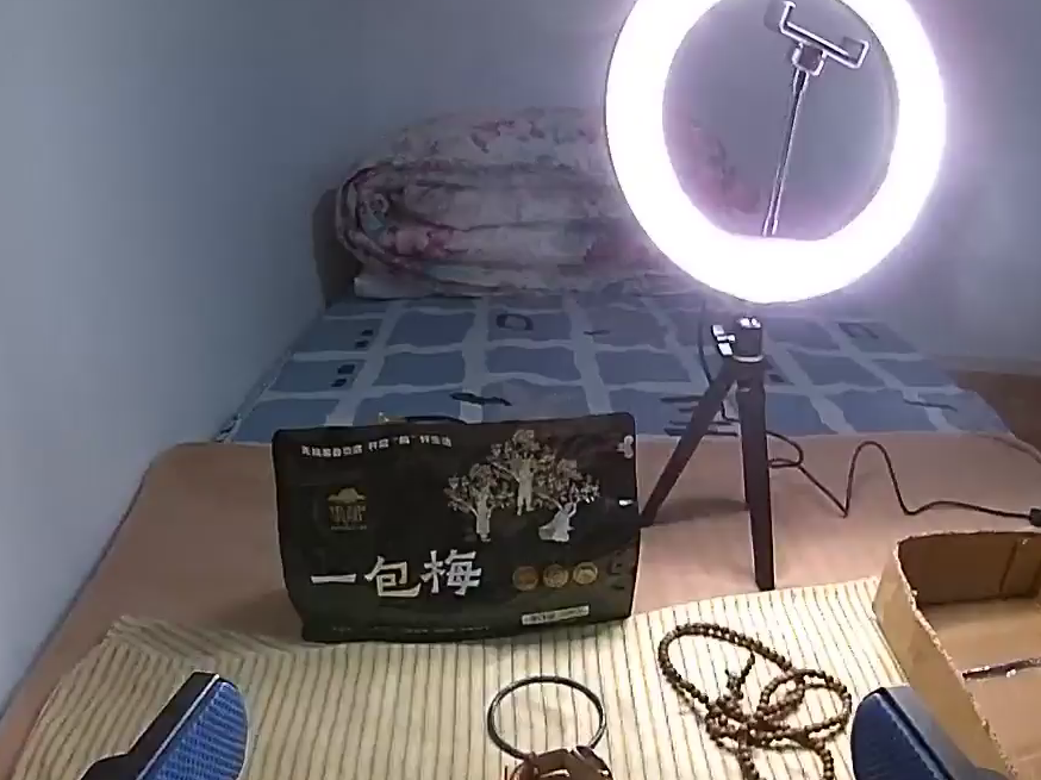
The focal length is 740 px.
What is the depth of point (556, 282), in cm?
128.0
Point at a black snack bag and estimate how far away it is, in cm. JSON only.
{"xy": [442, 528], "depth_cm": 47.4}
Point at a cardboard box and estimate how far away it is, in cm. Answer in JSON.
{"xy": [1038, 673], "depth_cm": 42.8}
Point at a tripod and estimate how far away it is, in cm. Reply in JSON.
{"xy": [740, 339], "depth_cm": 51.5}
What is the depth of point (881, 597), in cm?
48.3
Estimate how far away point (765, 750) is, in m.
0.403
